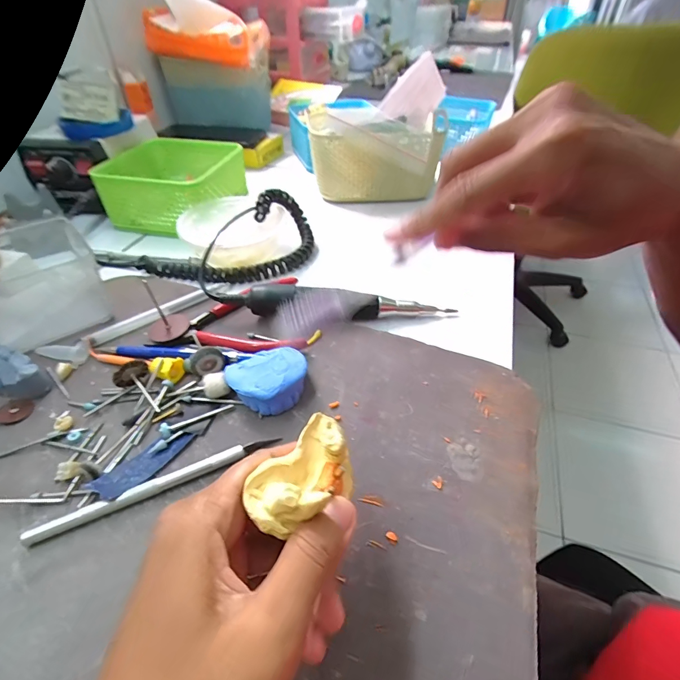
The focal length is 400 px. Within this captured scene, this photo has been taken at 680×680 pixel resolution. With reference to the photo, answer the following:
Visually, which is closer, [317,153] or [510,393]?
[510,393]

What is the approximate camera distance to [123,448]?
245mm

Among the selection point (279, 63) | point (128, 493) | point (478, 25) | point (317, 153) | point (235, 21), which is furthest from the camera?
point (478, 25)

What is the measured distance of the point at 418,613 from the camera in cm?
18.5

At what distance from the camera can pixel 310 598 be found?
13.1 cm

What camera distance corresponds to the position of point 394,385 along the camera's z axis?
0.29m

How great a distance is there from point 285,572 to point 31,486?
0.18m

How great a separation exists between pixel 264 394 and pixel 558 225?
0.617ft

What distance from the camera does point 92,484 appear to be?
22.1 centimetres

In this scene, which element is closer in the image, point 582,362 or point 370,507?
point 370,507

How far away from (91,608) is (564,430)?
4.376ft

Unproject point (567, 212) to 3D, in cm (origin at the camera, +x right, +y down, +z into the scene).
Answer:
(10.5, -5.9, 18.3)

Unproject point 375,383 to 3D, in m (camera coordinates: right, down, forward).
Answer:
(0.026, 0.032, 0.288)

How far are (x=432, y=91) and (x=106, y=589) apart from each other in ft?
1.82

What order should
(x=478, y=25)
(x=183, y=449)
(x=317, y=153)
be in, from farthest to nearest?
(x=478, y=25) > (x=317, y=153) > (x=183, y=449)

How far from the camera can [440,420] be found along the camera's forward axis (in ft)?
0.86

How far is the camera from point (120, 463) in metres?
0.24

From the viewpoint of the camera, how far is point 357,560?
0.660 ft

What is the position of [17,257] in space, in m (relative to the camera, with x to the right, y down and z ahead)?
(-0.307, -0.079, 0.378)

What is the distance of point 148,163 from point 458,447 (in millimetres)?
465

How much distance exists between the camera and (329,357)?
306 millimetres

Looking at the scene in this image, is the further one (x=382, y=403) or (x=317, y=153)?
(x=317, y=153)

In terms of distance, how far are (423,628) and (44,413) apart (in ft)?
0.86
